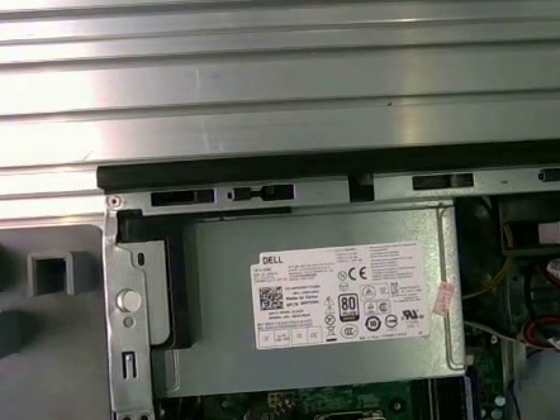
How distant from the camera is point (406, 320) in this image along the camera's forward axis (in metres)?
0.224

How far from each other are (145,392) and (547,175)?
19.5 cm

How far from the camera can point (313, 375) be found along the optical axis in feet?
0.717

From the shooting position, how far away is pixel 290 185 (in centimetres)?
21.4

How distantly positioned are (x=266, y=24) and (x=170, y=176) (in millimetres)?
230

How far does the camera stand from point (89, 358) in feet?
1.162

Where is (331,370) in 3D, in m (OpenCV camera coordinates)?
(0.022, 0.071, 0.219)

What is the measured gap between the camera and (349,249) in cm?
22.4

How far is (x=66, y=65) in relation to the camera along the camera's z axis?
0.375 meters

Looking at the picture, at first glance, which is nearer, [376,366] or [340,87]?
[376,366]

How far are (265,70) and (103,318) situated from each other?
22.4 cm

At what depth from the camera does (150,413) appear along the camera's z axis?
198 millimetres

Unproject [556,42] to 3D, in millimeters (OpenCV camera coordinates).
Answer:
(216, -131, 415)

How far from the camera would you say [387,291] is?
0.736ft

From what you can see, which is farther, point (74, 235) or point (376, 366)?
point (74, 235)

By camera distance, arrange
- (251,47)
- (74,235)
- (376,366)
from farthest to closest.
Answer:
(251,47)
(74,235)
(376,366)

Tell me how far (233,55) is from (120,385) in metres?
0.272

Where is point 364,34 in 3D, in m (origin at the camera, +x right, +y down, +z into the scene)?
(0.065, -0.135, 0.401)

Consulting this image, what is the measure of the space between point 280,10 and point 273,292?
0.851 ft

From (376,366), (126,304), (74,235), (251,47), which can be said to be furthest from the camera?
(251,47)

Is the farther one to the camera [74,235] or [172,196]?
[74,235]

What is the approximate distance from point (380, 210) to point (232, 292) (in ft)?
0.245

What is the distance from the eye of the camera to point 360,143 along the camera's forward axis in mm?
394
